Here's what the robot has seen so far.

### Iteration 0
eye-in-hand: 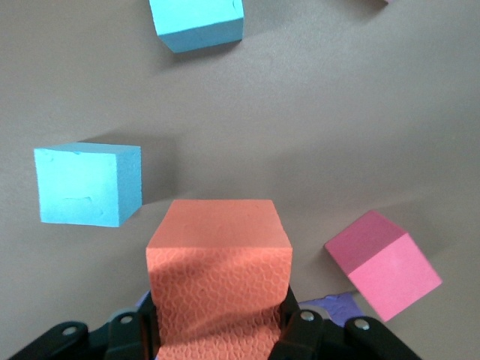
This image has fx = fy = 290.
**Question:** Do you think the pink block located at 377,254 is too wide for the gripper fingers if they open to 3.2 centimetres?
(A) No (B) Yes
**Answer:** B

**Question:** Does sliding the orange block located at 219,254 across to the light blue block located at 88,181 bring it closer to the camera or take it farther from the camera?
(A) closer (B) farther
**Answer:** B

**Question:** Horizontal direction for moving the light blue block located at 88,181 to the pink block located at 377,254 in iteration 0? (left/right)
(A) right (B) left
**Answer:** A

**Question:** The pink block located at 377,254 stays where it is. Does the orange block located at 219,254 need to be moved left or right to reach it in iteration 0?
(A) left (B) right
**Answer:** B


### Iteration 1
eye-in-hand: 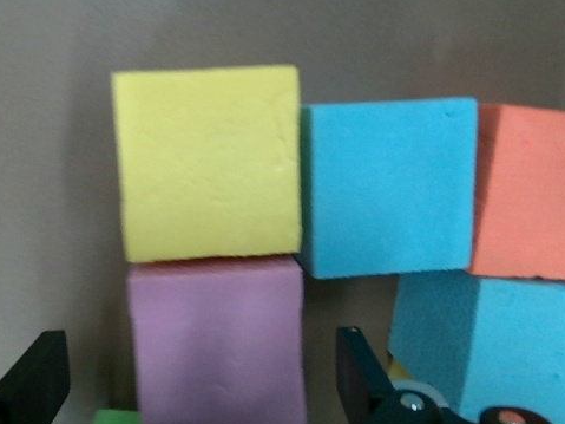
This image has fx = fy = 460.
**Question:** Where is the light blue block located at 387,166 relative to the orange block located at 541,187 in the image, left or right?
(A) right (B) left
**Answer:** B

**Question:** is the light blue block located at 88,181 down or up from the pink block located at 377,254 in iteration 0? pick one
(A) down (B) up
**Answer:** B

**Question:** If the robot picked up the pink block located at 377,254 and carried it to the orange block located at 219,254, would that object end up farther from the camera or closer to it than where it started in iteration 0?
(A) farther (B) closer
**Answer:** B

